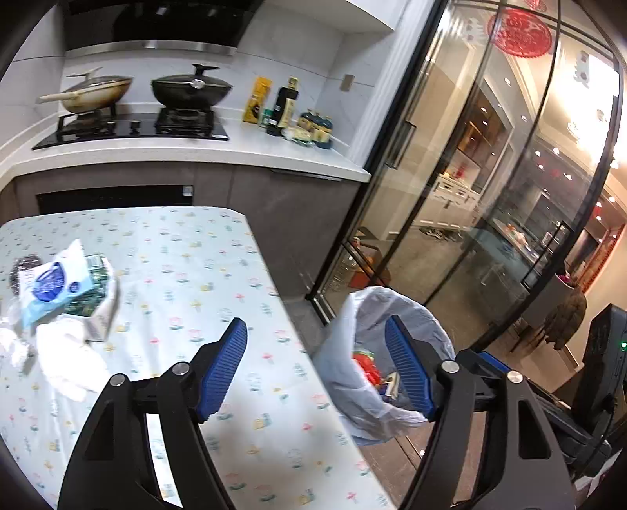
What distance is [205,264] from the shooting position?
34.7 cm

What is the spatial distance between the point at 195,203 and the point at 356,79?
0.89m

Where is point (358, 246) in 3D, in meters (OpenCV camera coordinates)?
(0.202, -0.035, 1.099)

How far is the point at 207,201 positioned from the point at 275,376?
0.62 metres

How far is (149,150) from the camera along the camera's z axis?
19.30 inches

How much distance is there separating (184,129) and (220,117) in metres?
0.42

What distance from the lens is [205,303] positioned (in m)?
0.29

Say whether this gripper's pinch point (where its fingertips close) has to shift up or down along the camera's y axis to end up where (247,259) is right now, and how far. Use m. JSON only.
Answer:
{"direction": "up", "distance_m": 0.027}

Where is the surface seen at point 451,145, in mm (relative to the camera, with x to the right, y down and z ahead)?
(455, -362, 647)

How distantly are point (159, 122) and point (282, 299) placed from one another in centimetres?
100.6

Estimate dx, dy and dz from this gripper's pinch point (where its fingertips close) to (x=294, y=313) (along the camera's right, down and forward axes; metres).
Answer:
(-0.104, 0.279, 1.134)

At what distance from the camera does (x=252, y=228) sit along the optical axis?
85.5cm

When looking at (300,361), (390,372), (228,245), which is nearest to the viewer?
(300,361)

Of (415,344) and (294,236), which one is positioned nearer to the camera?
(415,344)

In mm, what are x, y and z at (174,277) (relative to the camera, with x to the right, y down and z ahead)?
(-201, 34, 306)

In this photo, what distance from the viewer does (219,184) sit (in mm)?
683

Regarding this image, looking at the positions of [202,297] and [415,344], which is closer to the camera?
[415,344]

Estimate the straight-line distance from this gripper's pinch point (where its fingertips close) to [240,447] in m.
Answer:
0.17

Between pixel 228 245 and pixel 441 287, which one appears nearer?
pixel 228 245

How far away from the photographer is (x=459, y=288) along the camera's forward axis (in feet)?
2.20

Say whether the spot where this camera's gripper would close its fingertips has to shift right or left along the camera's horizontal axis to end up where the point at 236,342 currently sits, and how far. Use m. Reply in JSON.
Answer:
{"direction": "left", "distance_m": 0.035}

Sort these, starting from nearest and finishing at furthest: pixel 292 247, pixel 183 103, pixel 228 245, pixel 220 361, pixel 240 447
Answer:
pixel 220 361
pixel 240 447
pixel 228 245
pixel 183 103
pixel 292 247

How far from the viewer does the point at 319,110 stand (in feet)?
3.79

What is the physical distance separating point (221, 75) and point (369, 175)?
33.29 inches

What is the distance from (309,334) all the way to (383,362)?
0.73 m

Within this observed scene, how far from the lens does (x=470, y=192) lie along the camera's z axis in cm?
62.0

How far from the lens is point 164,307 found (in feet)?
0.86
